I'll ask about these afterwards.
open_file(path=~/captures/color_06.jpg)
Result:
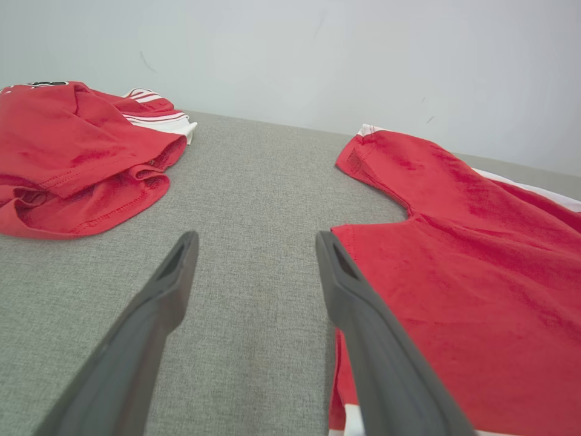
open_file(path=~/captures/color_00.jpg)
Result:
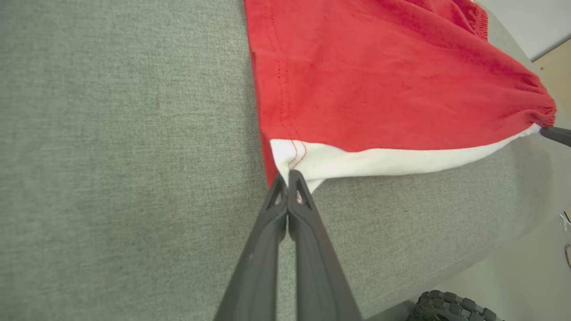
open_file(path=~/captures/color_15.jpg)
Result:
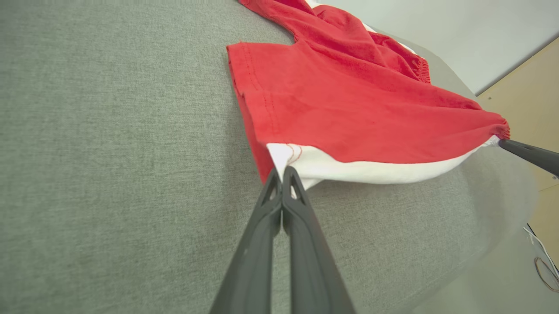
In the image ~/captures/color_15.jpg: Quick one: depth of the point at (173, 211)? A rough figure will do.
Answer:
5 in
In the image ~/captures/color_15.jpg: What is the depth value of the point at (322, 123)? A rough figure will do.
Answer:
7 in
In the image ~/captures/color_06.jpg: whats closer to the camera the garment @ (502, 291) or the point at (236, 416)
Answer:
The point at (236, 416)
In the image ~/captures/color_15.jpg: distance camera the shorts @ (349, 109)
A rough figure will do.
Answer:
8 in
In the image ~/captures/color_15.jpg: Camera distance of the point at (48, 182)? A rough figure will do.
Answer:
4 in
